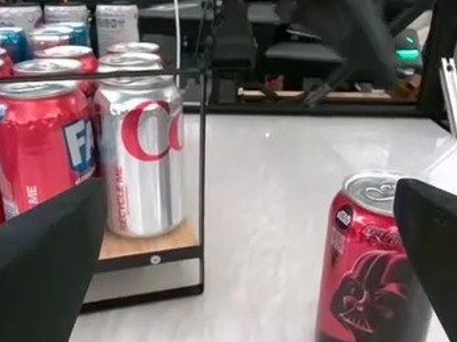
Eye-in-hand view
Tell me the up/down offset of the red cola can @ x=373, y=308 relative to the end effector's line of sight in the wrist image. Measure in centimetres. Down: 12 cm
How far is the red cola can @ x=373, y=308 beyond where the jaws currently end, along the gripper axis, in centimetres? 9 cm
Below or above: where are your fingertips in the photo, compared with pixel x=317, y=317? Above
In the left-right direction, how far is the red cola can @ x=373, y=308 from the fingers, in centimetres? Right: 8 cm
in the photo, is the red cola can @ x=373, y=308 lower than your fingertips Yes
